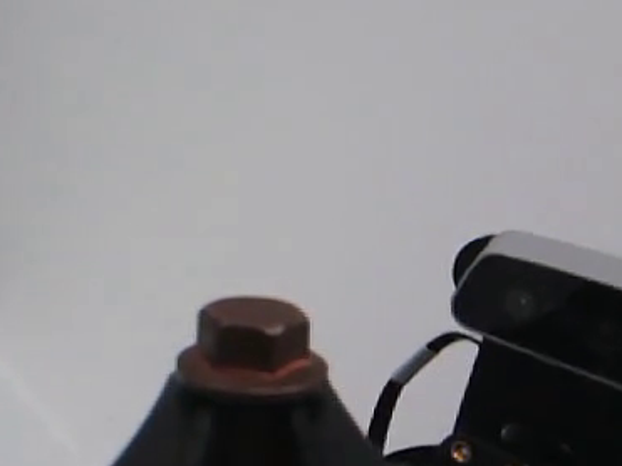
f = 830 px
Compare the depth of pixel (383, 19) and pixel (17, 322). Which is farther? pixel (17, 322)
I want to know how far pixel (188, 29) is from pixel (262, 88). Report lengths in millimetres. 94
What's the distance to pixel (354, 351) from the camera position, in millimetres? 732
